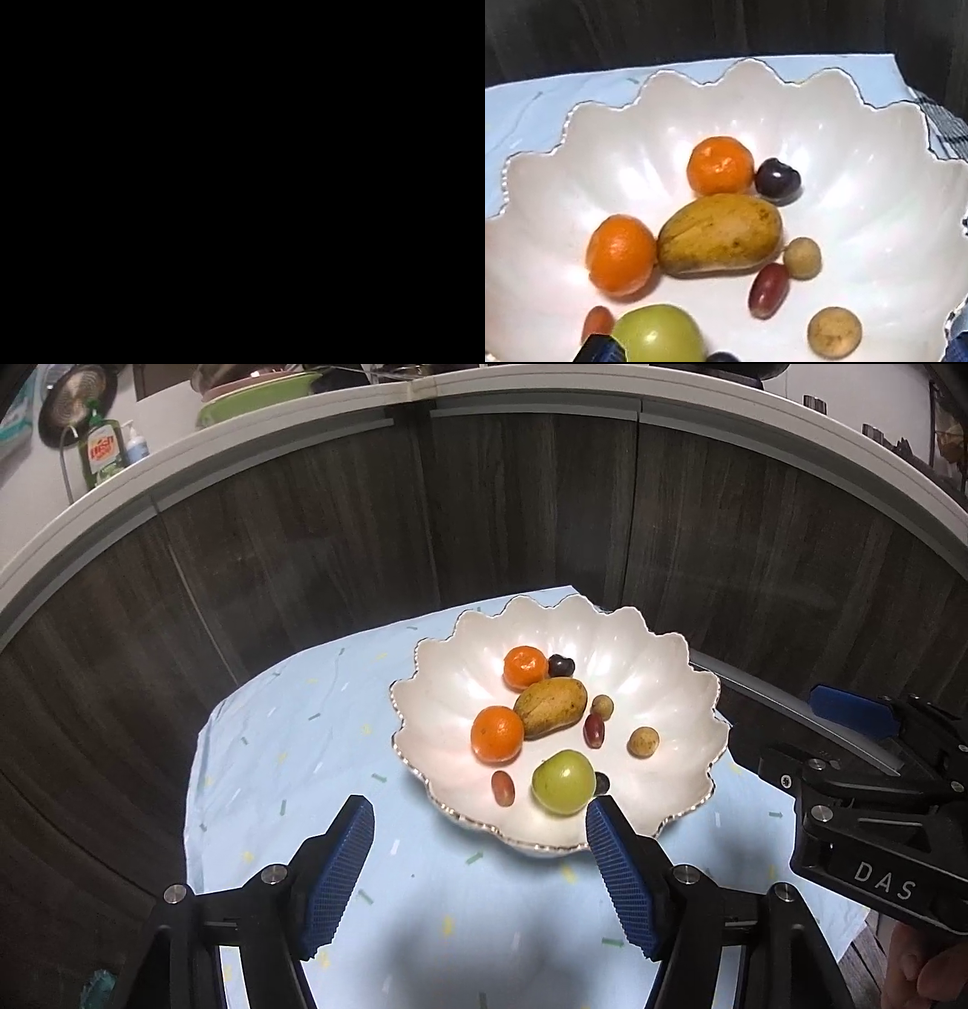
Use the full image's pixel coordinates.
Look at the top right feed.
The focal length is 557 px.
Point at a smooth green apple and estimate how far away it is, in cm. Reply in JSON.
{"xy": [661, 350], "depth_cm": 24.8}
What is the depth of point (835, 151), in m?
0.366
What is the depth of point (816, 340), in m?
0.275
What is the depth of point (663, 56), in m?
0.709
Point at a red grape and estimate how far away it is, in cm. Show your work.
Pixel: (768, 290)
Edges: (755, 318), (781, 265)
Span in pixels = √((781 − 755)² + (318 − 265)²) = 59 px
Real span ≈ 3.3 cm
Depth = focal length × real span ÷ span in pixels = 557 × 3.3 ÷ 59 = 31.2 cm
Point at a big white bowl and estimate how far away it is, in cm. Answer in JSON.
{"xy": [560, 168], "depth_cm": 34.8}
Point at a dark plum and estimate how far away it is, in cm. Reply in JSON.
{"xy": [778, 179], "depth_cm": 35.6}
